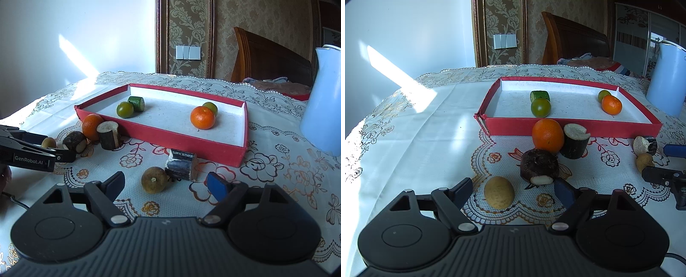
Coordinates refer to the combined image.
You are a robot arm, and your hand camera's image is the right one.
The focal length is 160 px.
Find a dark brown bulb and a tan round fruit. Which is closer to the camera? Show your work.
Dark brown bulb: pixel (540, 166), depth ≈ 15.6 cm
Tan round fruit: pixel (499, 195), depth ≈ 13.1 cm
Comparison: 13.1 < 15.6
Closer: tan round fruit
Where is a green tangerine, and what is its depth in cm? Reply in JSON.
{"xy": [540, 107], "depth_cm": 24.6}
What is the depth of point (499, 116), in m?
0.27
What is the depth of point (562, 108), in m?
0.29
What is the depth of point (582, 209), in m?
0.07
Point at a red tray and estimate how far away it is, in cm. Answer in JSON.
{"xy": [572, 121], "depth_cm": 19.7}
